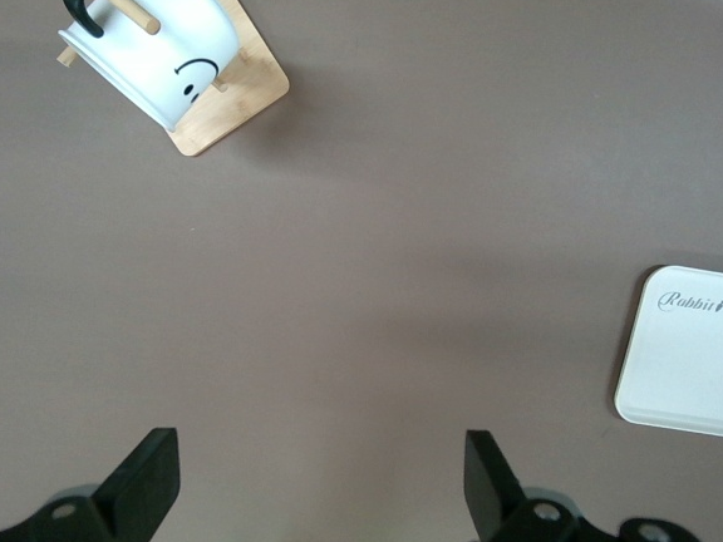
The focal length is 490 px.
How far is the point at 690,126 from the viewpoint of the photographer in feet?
2.012

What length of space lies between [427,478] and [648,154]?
1.709 feet

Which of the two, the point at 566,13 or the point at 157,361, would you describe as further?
the point at 157,361

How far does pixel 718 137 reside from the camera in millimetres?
616

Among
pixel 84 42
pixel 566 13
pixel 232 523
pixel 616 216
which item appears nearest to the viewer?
pixel 84 42

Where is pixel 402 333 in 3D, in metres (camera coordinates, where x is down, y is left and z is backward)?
(0.083, -0.054, -0.650)

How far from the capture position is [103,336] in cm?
64.5

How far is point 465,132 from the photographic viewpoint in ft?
2.004

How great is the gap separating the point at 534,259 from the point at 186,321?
0.466 metres

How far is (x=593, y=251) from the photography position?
2.090 ft

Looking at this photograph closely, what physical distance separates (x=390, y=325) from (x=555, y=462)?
1.007 ft

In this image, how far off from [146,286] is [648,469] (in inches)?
29.06

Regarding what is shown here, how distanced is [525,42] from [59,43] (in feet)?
1.871

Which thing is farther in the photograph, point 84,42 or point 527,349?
point 527,349

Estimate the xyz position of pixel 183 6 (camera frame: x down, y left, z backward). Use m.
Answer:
(-0.173, 0.116, -0.315)

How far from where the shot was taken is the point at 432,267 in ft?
2.090

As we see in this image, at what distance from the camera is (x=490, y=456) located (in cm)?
13.0

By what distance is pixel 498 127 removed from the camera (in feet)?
2.003

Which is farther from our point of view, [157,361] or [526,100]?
[157,361]

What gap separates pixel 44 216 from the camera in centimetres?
61.9

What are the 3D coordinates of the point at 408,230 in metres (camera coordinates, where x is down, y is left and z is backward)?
(-0.052, -0.060, -0.629)

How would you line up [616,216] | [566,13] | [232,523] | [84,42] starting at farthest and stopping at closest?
[232,523]
[616,216]
[566,13]
[84,42]

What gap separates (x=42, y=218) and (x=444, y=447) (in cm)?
61.9
